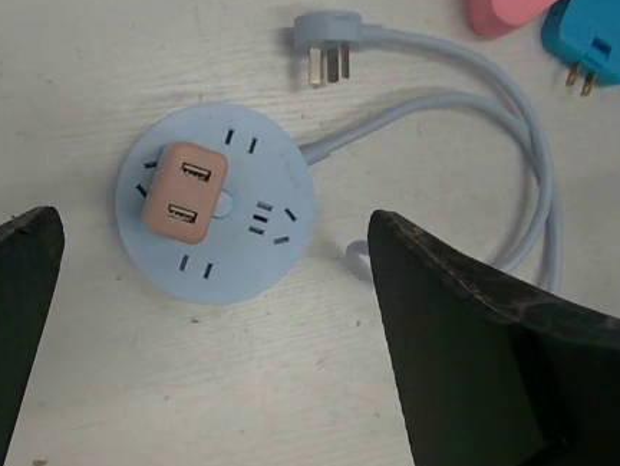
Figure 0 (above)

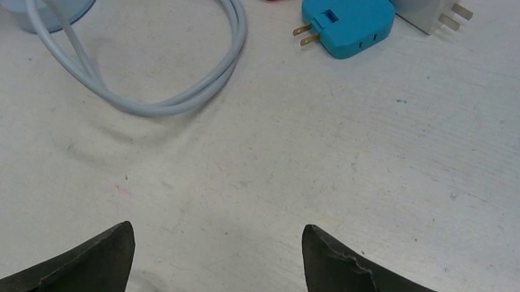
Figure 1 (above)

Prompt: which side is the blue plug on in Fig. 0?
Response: right

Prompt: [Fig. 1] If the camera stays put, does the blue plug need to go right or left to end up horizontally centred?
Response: left

